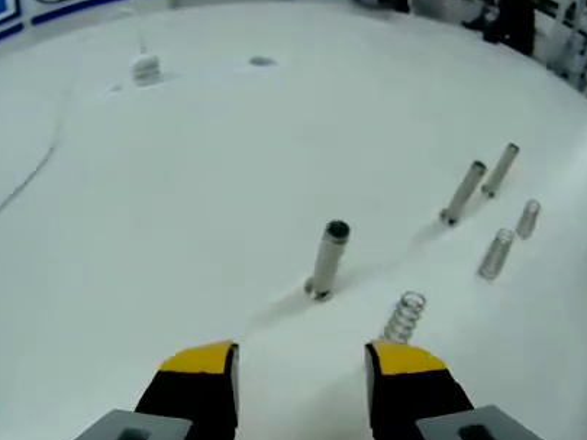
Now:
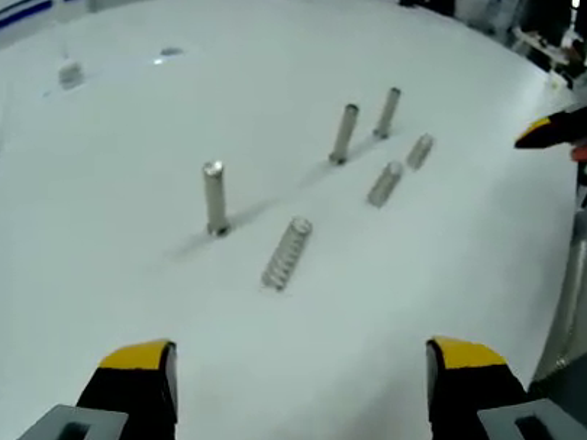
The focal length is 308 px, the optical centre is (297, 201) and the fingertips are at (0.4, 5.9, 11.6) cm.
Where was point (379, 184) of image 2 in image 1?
[490, 254]
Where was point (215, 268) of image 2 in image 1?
[312, 340]
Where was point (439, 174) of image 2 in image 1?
[544, 244]
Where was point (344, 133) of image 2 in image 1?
[463, 193]
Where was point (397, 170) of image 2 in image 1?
[508, 238]
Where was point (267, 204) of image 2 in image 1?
[374, 267]
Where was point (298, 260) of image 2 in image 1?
[406, 340]
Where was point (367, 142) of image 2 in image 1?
[476, 200]
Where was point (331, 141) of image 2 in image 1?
[441, 197]
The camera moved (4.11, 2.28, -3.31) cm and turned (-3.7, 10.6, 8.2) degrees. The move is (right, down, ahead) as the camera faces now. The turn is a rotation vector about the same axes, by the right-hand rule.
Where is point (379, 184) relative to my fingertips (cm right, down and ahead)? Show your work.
Match in image 1: (490, 254)
Lens distortion: too large to triangulate
Depth ~ 25.4 cm
Right of the camera = (x - centre x) * depth / focal length = (379 - 297) * 25.4 / 308 = 6.8 cm
Down from the camera = (y - centre y) * depth / focal length = (184 - 201) * 25.4 / 308 = -1.4 cm
Offset = (right, down, depth) - fingertips = (6.8, -1.4, 25.4) - (0.4, 5.9, 11.6) = (6.4, -7.3, 13.8) cm
Would closing now pinch that exact spot? no
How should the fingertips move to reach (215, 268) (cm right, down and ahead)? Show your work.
Match in image 1: (312, 340)
Lens distortion: too large to triangulate
Depth ~ 19.0 cm
Right of the camera ~ -5.3 cm
Down from the camera ~ 4.3 cm
Offset = (right, down, depth) - fingertips = (-5.3, 4.3, 19.0) - (0.4, 5.9, 11.6) = (-5.7, -1.6, 7.4) cm
Would closing now pinch that exact spot? no
